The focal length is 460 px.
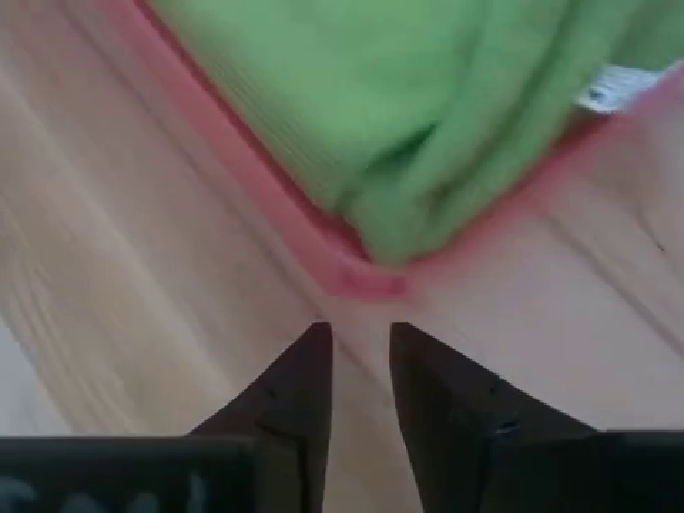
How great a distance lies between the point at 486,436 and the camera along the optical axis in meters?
0.06

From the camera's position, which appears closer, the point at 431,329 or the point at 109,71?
the point at 431,329

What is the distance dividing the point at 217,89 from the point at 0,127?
0.265ft

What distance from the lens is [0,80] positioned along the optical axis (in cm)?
16.5

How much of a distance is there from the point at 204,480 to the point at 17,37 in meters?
0.21

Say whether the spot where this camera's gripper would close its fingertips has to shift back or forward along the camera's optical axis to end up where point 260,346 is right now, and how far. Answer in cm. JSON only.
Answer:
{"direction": "forward", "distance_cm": 3.1}

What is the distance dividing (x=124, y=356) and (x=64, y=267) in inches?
1.45

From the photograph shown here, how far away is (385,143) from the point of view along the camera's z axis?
13.9cm

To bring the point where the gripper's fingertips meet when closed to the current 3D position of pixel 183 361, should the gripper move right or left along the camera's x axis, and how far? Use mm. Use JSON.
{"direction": "left", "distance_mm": 53}

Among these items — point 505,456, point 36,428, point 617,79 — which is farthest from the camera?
point 617,79

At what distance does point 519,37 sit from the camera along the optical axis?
14.1 centimetres

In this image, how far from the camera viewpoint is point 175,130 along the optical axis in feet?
0.53

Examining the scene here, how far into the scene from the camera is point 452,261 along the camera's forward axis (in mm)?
154

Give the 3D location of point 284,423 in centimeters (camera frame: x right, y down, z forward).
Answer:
(-0.8, 2.2, 6.0)

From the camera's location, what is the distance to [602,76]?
0.489 ft

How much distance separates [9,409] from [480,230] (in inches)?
6.19

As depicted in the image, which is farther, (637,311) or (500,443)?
(637,311)

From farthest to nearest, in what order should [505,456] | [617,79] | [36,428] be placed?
1. [617,79]
2. [36,428]
3. [505,456]

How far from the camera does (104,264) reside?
146 millimetres

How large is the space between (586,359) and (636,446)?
121 millimetres

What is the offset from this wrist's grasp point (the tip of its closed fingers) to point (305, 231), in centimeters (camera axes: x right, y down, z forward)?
(-1.6, -2.7, 4.2)

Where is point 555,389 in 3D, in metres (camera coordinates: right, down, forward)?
(0.064, 0.040, 0.143)

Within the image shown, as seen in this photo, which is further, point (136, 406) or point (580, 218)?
point (580, 218)

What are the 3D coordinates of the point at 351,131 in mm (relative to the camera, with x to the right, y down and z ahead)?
(3, -37, 138)

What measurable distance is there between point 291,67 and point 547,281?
4.23 inches

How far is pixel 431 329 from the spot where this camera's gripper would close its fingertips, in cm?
4.4

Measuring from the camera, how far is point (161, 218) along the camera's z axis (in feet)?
0.50
